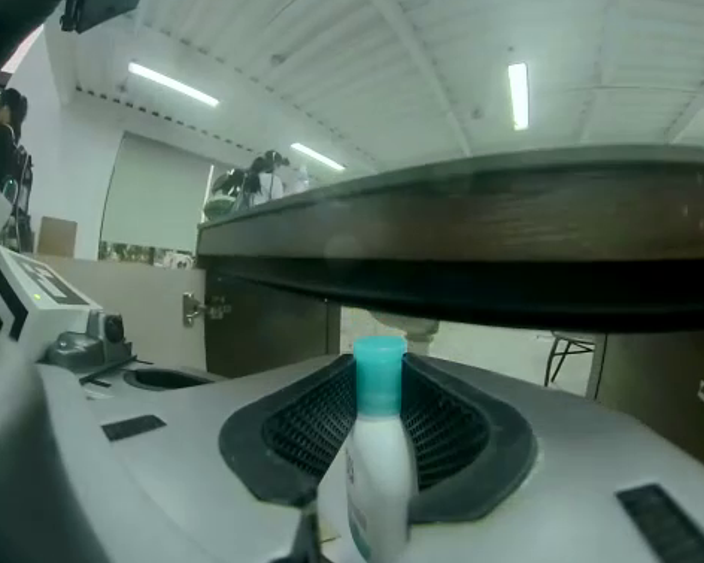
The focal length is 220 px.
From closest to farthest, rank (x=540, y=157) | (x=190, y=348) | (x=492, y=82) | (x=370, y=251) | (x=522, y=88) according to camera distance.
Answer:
(x=540, y=157) < (x=370, y=251) < (x=190, y=348) < (x=522, y=88) < (x=492, y=82)

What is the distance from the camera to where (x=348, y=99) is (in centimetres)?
238.9

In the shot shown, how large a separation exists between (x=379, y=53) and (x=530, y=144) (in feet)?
9.87

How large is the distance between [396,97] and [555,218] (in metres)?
3.22

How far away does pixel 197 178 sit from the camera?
346.7 cm

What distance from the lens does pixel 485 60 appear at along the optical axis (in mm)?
1408

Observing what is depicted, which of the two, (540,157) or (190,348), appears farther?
(190,348)

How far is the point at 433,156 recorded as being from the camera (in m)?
3.70

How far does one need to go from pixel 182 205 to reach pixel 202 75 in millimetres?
2308

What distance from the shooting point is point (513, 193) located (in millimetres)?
98

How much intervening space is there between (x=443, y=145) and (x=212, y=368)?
4258 millimetres

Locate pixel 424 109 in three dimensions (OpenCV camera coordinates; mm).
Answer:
(969, -2343, 2429)

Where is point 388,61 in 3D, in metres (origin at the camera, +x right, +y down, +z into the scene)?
(0.343, -2.326, 1.697)

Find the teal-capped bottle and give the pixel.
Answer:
(379, 475)

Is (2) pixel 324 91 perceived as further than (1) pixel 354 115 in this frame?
No

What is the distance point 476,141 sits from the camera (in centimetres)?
294.9

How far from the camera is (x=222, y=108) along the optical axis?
8.326ft

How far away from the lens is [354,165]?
14.405 ft
